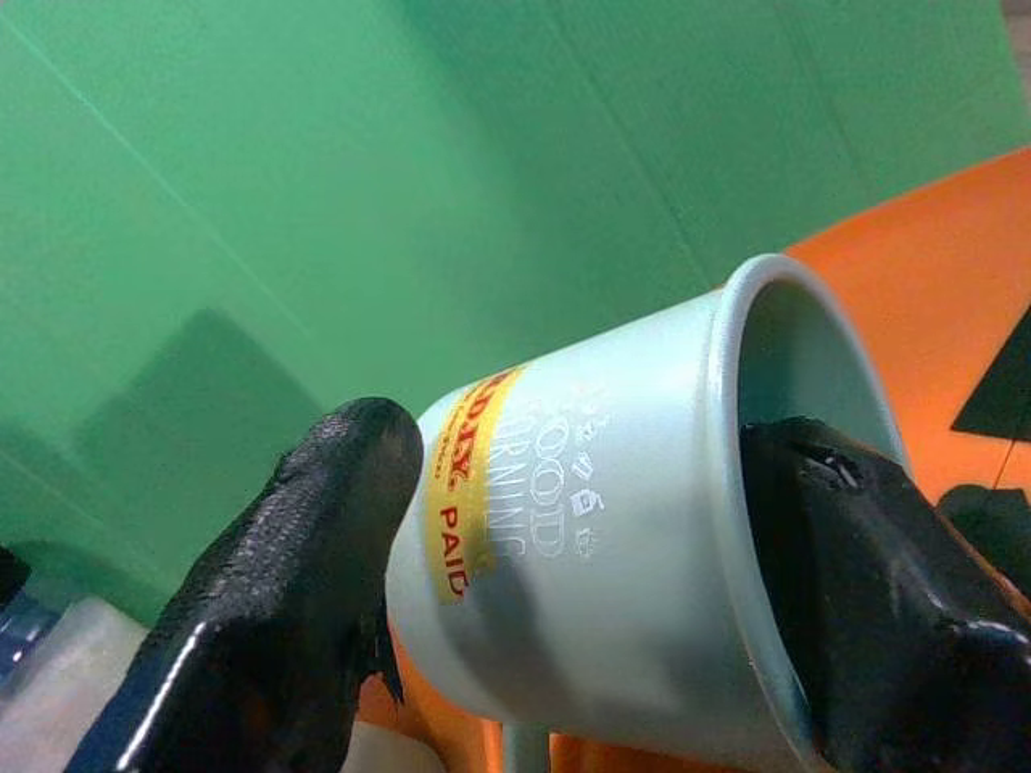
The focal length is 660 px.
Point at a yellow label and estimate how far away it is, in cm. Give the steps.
Position in the image: (456, 540)
Opposite edges: (449, 602), (481, 382)
Apparent size = sqrt((481 - 449)**2 + (602 - 382)**2) = 222 px
Real size ~ 3.8 cm
Distance from the camera = focal length * real size / apparent size = 660 * 3.8 / 222 = 11.3 cm
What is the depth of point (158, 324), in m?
0.321
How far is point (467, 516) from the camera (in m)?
0.105
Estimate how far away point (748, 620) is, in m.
0.072
